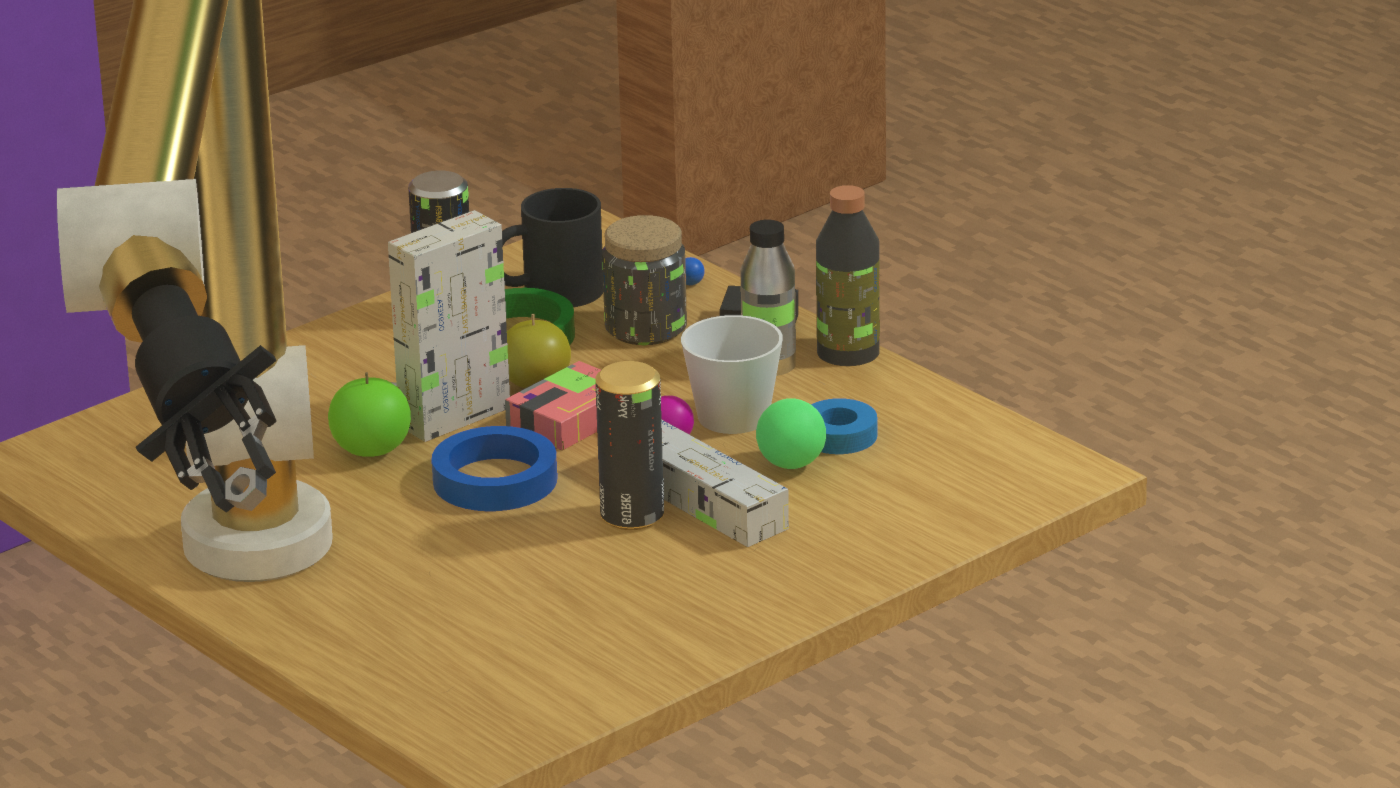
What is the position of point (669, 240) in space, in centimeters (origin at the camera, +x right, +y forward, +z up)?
(-2.7, 389.8, 13.5)

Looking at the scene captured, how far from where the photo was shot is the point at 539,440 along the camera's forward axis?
146.97 inches

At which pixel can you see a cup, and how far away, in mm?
(732,370), 3744 mm

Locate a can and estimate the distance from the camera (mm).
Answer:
[629,445], 3601 mm

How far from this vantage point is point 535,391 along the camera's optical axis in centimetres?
380.3

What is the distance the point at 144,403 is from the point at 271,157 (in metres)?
0.42

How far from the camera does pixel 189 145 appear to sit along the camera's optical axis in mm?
3290

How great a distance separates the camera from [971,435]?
12.382 ft

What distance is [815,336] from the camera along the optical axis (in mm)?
3943

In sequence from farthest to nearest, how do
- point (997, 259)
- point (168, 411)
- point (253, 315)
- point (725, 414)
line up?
1. point (997, 259)
2. point (725, 414)
3. point (253, 315)
4. point (168, 411)

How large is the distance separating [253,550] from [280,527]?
3.6 centimetres

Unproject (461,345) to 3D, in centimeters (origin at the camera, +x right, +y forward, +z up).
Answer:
(-20.4, 377.2, 4.1)

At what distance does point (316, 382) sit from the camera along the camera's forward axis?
3.89 m

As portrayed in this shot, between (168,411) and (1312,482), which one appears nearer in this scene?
(168,411)

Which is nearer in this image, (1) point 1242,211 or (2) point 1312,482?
(2) point 1312,482

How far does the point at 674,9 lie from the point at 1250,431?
949 mm

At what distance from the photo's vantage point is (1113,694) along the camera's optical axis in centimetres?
498.6

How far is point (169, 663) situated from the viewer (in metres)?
5.09

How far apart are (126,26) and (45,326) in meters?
1.15
